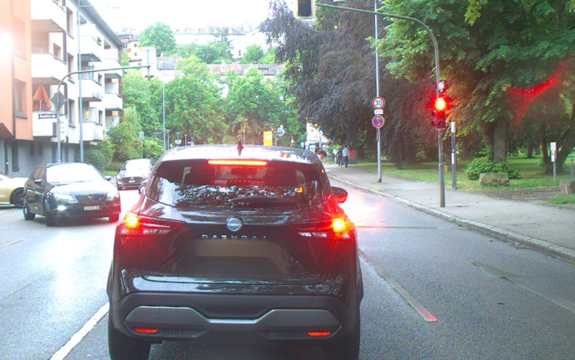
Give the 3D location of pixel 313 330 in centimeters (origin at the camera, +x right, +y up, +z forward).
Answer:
(17, -94, 515)

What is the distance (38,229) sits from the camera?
17781mm

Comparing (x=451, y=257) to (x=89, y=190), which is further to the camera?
(x=89, y=190)

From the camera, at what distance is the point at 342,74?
55.9 m

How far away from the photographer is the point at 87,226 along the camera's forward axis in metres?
18.4

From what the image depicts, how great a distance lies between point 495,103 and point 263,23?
33702mm

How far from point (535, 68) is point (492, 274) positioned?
23.8m

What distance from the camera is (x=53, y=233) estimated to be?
16.6 metres

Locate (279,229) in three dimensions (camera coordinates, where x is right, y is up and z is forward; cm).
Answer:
(-5, -31, 512)

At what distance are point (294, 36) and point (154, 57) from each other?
28580mm

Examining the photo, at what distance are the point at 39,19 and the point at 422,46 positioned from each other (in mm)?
19296

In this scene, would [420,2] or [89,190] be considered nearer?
[89,190]

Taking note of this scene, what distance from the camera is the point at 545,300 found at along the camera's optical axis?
8.79 metres

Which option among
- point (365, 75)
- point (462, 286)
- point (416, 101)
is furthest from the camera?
point (416, 101)

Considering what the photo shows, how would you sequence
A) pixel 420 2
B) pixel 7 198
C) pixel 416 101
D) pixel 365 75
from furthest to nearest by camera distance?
pixel 416 101
pixel 365 75
pixel 420 2
pixel 7 198

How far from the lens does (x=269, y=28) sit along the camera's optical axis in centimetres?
6305

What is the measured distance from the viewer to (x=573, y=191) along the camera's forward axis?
22.8 metres

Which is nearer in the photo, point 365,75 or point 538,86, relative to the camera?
point 538,86

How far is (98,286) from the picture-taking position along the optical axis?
9356mm

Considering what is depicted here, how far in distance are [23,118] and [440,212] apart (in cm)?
2260

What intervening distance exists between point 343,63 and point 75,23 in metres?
17.9

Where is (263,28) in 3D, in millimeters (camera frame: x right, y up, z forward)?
(-1954, 11805, 63757)

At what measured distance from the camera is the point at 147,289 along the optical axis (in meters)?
5.10
